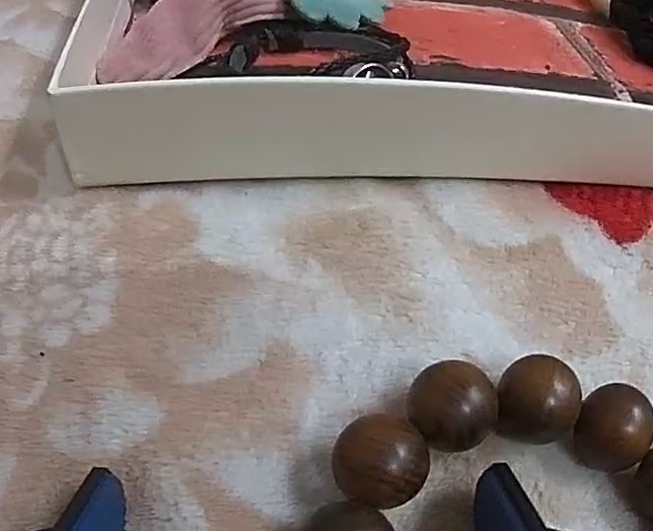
Q1. Distance of the spot at (525, 519) from camera < 200mm? Answer in JSON.
A1. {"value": true}

Q2. Which lies at the greater depth: the spot at (588, 286) or the spot at (544, 19)? Answer in JSON.
A2. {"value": "spot at (544, 19)"}

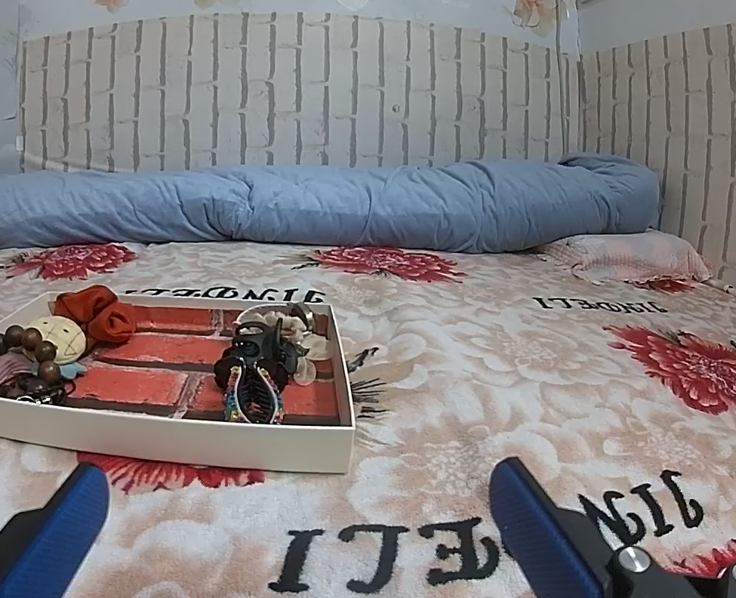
Q3. Distance of the spot at (613, 452) from camera < 210mm? Answer in JSON.
A3. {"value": false}

Q4. Which lies at the greater depth: the spot at (206, 13) or the spot at (398, 389)? Answer in JSON.
A4. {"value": "spot at (206, 13)"}

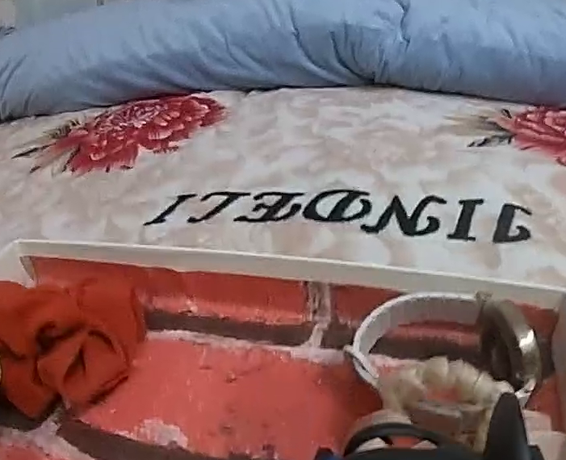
Q5. Distance of the spot at (219, 39) from camera < 1000mm? Answer in JSON.
A5. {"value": true}

Q6. Which lies at the greater depth: the spot at (542, 262) or the spot at (266, 218)? Answer in JSON.
A6. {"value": "spot at (266, 218)"}

